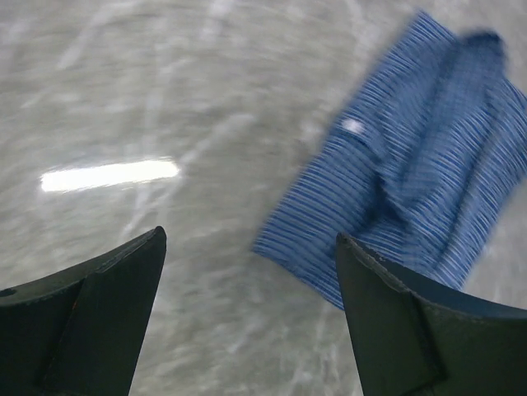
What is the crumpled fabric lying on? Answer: The crumpled fabric is lying on a shiny, marbled surface.
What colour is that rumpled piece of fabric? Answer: The fabric is a greyish blue.
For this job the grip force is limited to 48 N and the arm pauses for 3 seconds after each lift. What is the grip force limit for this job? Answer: The grip force limit is 48 N.
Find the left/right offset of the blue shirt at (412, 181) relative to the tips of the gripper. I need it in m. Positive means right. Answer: 0.141
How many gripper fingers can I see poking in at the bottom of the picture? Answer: Two gripper fingers.
